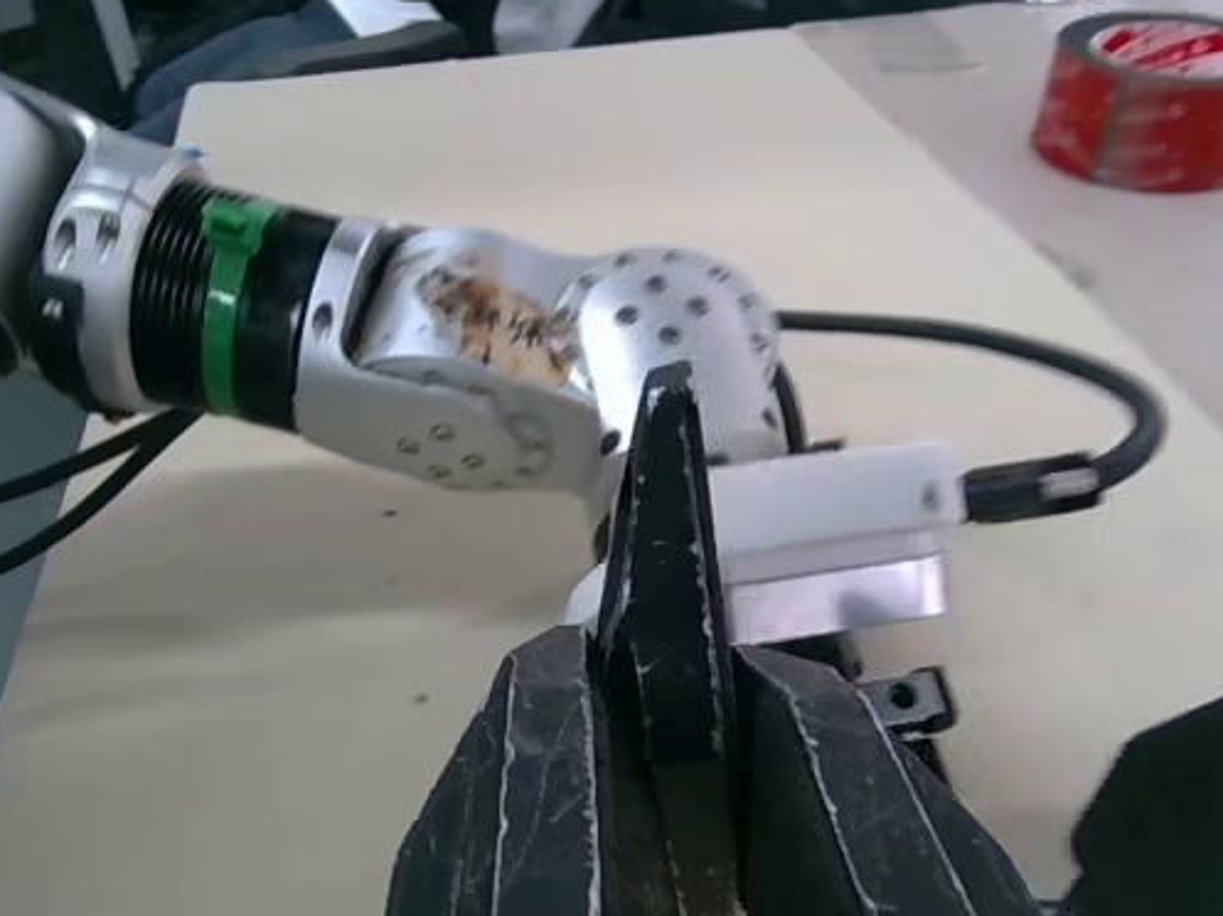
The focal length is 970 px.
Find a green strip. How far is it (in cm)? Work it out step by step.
Location: (235, 225)
Edges: (203, 389), (244, 201)
Span in the image = √((244 − 203)² + (389 − 201)²) = 192 px
True span ≈ 4.5 cm
Distance from the camera = focal length × true span ÷ span in the image = 970 × 4.5 ÷ 192 = 22.7 cm
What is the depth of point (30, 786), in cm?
23.0
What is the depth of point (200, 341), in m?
0.225
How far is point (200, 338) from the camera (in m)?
0.225
